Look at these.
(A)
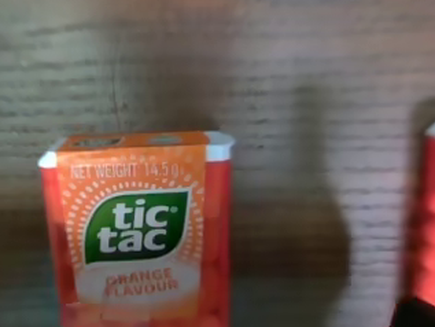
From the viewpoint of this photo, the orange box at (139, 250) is 9 cm away.
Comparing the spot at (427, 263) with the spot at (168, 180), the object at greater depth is the spot at (427, 263).
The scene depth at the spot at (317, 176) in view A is 11 cm.
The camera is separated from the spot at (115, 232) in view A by 9 cm.
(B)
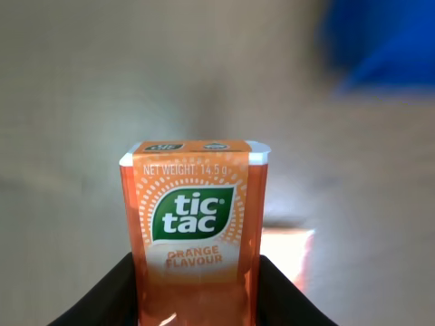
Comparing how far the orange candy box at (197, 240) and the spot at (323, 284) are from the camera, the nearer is the orange candy box at (197, 240).
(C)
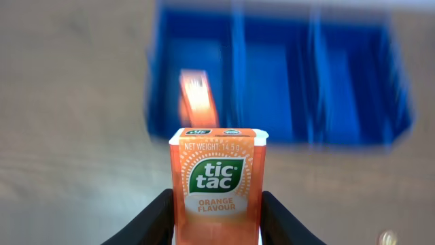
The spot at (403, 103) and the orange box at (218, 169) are 29 cm apart.
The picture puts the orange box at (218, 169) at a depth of 8 cm.
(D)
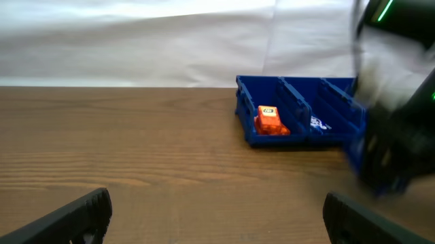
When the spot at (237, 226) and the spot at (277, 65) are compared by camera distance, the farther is the spot at (277, 65).
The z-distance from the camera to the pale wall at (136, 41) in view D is 53 cm.
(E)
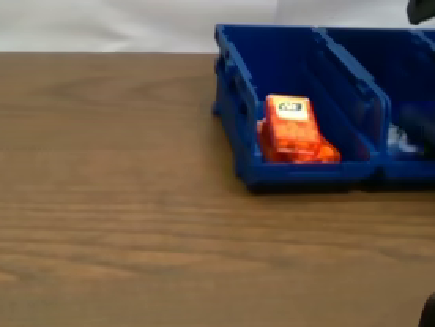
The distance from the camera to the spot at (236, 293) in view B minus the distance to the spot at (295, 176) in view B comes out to -13 cm.
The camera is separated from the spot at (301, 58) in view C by 31 cm.
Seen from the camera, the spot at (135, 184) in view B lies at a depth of 7 cm.
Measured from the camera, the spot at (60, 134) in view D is 40 cm away.
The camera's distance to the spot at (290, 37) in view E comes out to 49 cm.
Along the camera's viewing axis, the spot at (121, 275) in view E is 32 cm out.
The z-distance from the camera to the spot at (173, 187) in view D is 31 cm.
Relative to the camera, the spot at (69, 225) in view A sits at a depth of 9 cm.
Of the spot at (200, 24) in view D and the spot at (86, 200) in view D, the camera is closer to the spot at (86, 200) in view D.
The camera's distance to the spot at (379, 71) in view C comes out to 28 cm.
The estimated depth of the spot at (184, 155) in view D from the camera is 37 cm.
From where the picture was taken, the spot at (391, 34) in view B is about 20 cm away.
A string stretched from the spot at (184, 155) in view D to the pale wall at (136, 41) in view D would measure 33 cm.
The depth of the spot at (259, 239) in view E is 37 cm.
